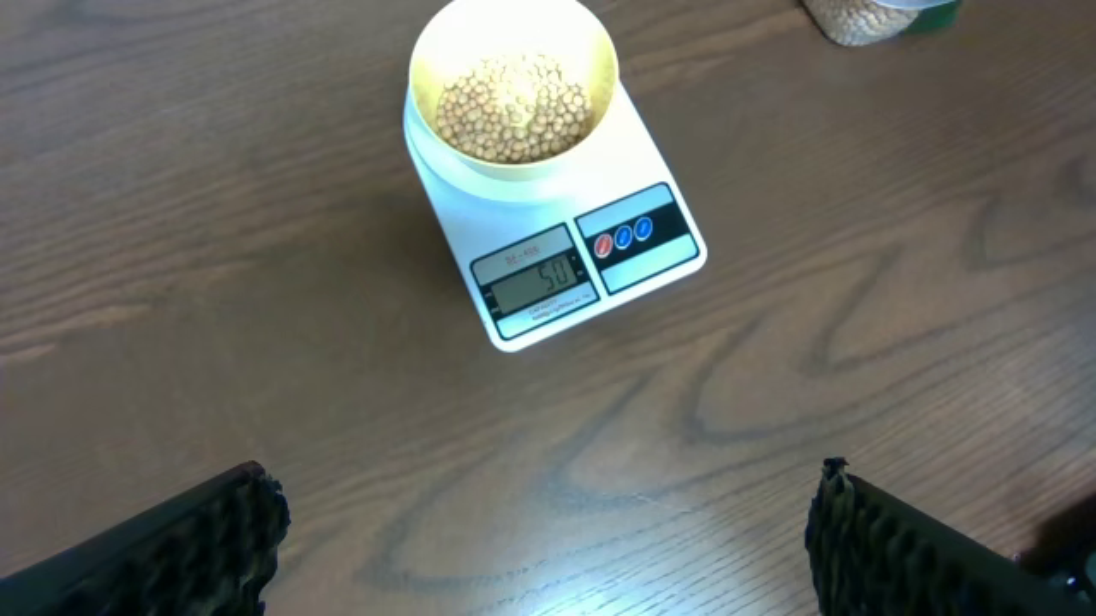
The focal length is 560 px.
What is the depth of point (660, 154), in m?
0.394
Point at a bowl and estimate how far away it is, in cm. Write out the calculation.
Location: (476, 31)
Endpoints: (410, 90), (613, 90)
Apparent span = 613 - 410 = 203 px
Physical span ≈ 11.7 cm
Distance from the camera = focal length * physical span / apparent span = 560 * 11.7 / 203 = 32.3 cm
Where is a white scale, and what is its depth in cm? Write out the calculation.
Location: (572, 240)
Endpoints: (444, 232), (651, 141)
Apparent span = sqrt((651 - 444)^2 + (232 - 141)^2) = 226 px
Physical span ≈ 14.9 cm
Distance from the camera = focal length * physical span / apparent span = 560 * 14.9 / 226 = 36.9 cm
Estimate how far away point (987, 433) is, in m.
0.352
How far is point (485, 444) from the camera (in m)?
0.344
